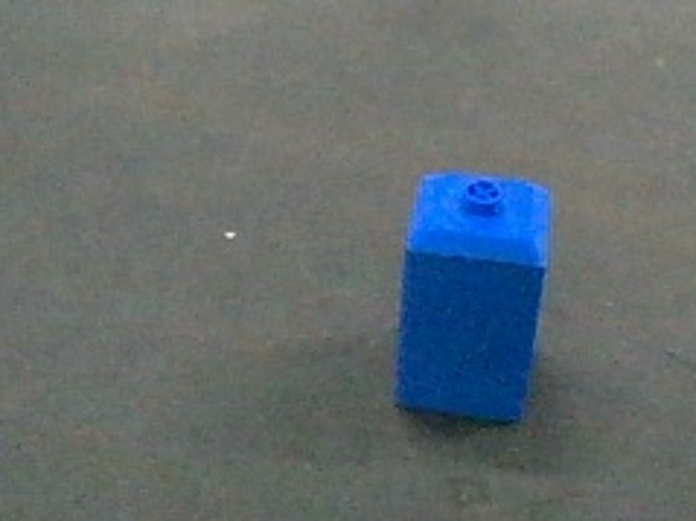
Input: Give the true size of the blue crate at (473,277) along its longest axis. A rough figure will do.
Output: ~3 inches
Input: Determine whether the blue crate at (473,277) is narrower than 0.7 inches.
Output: No
